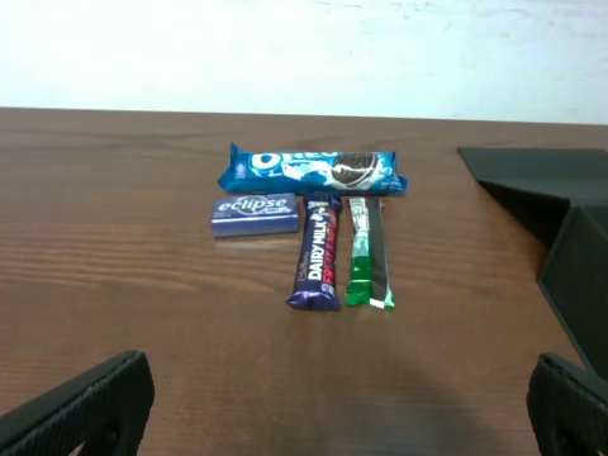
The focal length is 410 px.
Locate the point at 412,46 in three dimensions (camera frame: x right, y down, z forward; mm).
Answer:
(153, -257, 569)

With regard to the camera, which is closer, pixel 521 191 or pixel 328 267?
pixel 328 267

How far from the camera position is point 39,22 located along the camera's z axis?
59.5 cm

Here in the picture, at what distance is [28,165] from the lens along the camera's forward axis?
0.507m

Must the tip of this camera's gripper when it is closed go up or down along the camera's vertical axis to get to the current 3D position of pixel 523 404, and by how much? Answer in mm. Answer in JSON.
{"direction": "down", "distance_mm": 79}

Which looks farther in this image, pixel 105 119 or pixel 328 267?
pixel 105 119

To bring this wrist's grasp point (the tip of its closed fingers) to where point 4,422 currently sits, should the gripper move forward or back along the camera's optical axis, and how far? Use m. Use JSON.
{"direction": "back", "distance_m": 0.030}

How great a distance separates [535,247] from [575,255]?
0.103 metres

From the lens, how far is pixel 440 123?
1.945 ft

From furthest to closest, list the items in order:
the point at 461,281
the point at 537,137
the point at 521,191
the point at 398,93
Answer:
1. the point at 398,93
2. the point at 537,137
3. the point at 521,191
4. the point at 461,281

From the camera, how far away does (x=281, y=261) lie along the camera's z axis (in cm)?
36.2

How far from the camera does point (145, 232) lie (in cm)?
40.0

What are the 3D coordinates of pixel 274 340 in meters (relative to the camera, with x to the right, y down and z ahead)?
(-0.021, 0.080, 0.298)

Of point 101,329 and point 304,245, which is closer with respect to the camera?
point 101,329

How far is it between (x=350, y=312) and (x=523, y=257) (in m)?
0.173

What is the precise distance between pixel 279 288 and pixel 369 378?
0.345ft

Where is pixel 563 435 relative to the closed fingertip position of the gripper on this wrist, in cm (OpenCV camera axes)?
(4.5, 0.8, -1.7)

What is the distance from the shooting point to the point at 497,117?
2.012ft

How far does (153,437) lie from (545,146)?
55.4 centimetres

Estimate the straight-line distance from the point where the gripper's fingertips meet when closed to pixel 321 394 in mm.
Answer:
183

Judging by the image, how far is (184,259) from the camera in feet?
1.211

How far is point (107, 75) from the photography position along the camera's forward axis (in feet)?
2.068

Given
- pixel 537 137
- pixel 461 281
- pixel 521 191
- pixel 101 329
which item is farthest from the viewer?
pixel 537 137

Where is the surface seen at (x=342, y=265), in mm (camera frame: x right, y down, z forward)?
(32, 31, 338)

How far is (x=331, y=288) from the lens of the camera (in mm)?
312

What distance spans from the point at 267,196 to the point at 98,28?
0.405m

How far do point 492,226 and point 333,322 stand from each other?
7.89 inches
